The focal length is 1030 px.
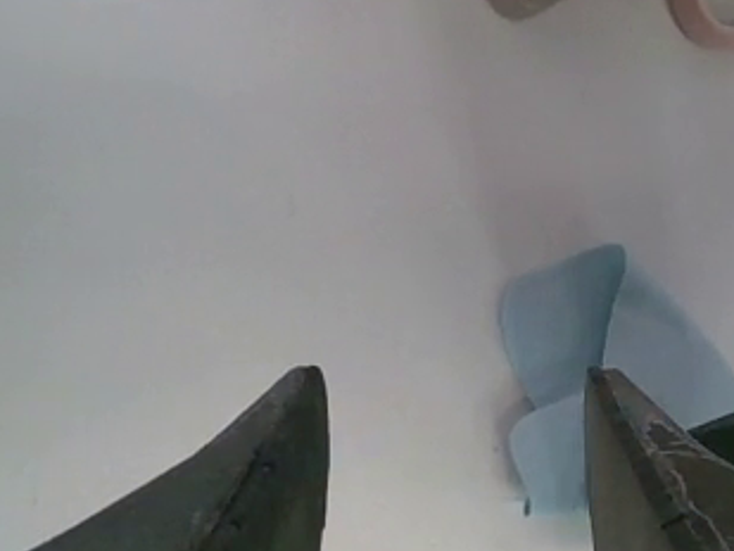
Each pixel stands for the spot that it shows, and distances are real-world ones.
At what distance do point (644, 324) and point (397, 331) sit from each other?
83 mm

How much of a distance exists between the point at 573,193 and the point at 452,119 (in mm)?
45

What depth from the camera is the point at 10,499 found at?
24.0 cm

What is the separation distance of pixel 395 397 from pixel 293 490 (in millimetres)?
164

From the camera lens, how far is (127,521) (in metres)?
0.094

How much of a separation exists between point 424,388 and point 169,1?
0.123 meters

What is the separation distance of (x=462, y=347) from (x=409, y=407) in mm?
23

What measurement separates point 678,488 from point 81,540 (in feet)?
0.177

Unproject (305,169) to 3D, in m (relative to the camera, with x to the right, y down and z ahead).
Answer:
(-0.016, -0.029, 0.281)

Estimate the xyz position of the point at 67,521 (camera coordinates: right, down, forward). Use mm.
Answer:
(-68, 57, 243)

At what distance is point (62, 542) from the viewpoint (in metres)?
0.090

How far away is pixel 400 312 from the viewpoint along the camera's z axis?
0.283 metres

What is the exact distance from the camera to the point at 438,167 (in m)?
0.296

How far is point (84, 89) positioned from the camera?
263mm

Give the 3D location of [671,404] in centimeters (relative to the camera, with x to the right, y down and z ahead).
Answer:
(9.5, 4.0, 31.0)

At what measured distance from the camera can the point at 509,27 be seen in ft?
1.031

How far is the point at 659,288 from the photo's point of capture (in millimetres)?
316

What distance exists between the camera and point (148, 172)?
0.870 ft
